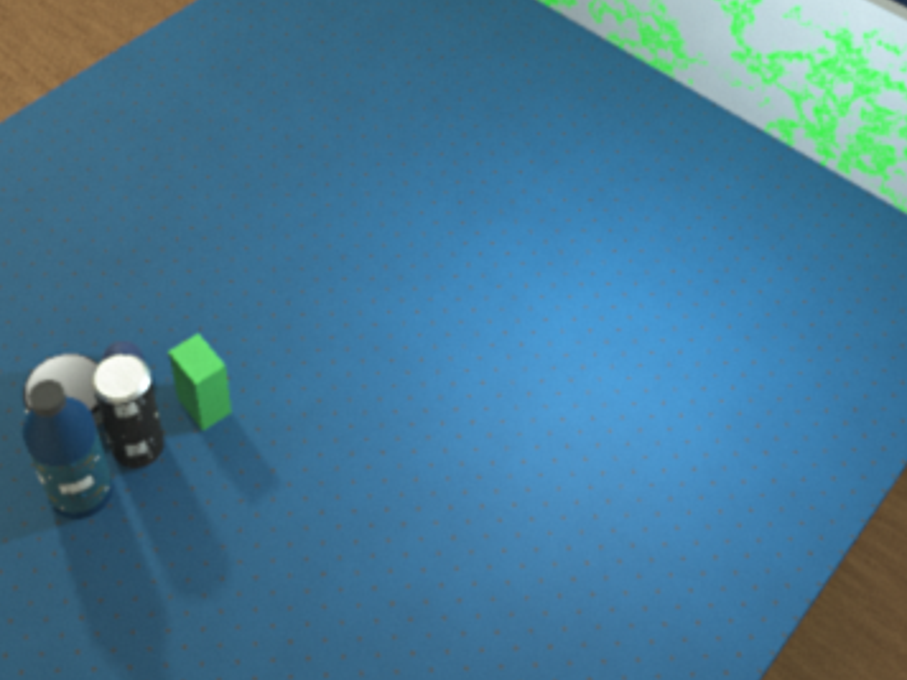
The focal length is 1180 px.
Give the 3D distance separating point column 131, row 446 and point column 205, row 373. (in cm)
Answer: 10.0cm
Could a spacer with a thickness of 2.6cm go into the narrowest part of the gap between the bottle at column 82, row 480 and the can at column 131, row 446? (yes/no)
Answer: no
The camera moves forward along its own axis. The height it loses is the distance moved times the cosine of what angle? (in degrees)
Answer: 34 deg
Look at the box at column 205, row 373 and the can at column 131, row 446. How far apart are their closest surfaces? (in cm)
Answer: 3.5cm
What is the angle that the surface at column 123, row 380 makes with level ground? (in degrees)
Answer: 1 deg
